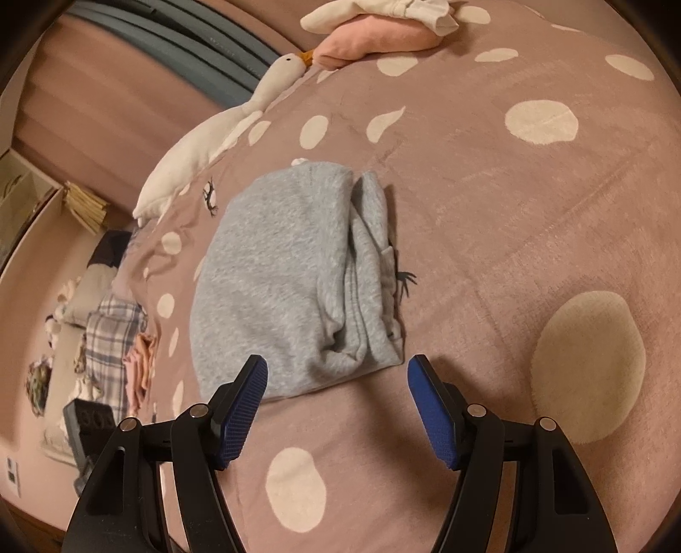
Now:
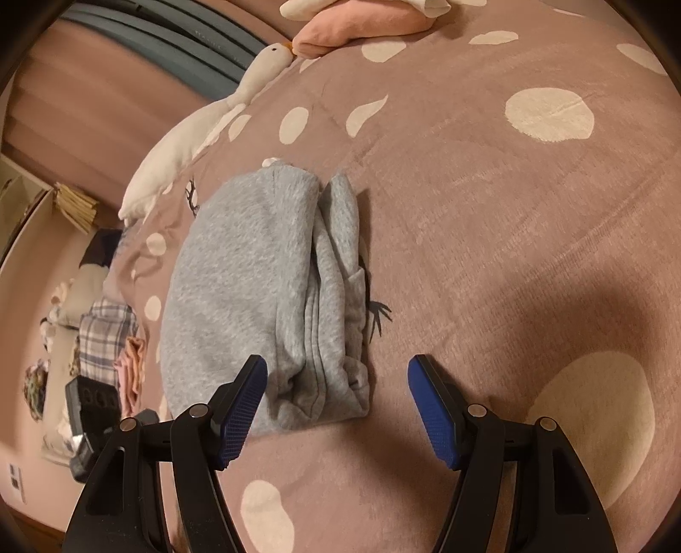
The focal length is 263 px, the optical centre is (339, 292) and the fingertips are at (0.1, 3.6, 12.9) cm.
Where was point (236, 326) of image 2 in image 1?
[277, 296]
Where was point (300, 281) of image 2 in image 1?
[341, 253]
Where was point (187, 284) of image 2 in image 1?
[222, 266]
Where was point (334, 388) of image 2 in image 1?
[375, 338]
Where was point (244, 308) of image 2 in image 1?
[284, 282]
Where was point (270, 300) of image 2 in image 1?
[309, 273]
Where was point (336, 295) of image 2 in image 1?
[373, 262]
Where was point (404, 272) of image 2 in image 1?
[426, 247]
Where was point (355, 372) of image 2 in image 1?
[390, 326]
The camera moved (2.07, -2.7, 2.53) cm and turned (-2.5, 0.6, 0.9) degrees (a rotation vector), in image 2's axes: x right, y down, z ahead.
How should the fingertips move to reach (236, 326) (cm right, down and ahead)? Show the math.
Same point in image 1: (277, 296)
Lens distortion: small
Corrected for the turn = (277, 296) rotated by (2.5, -0.6, -0.9) degrees = (274, 286)
Disparity in y = 286 - 326 = -40 px
Pixels from centre = 286 - 292 = -6 px
Depth = (focal length * move down - pixels from centre * move ahead) / disparity = (263 * (-2.7) - (-6) * 2.53) / (-40) = (-710.1 - (-15.18)) / (-40) = -694.92 / (-40) = 17.4 cm
Right of the camera ~ -7.2 cm
Down from the camera ~ 2.4 cm
Offset = (right, down, depth) - fingertips = (-7.2, 2.4, 17.4) - (0.1, 3.6, 12.9) = (-7.3, -1.2, 4.5) cm
Would closing now pinch that exact spot? no
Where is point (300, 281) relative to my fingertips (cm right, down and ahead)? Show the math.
Same point in image 1: (341, 253)
Lens distortion: small
Corrected for the turn = (341, 253) rotated by (2.5, -0.6, -0.9) degrees = (338, 241)
Disparity in y = 241 - 281 = -40 px
Pixels from centre = 241 - 292 = -51 px
Depth = (focal length * move down - pixels from centre * move ahead) / disparity = (263 * (-2.7) - (-51) * 2.53) / (-40) = (-710.1 - (-129.03)) / (-40) = -581.07 / (-40) = 14.5 cm
Right of the camera = (x - centre x) * depth / focal length = (300 - 339) * 14.5 / 263 = -2.2 cm
Down from the camera = (y - centre y) * depth / focal length = (281 - 292) * 14.5 / 263 = -0.6 cm
Offset = (right, down, depth) - fingertips = (-2.2, -0.6, 14.5) - (0.1, 3.6, 12.9) = (-2.3, -4.2, 1.6) cm
Would closing now pinch that exact spot? no
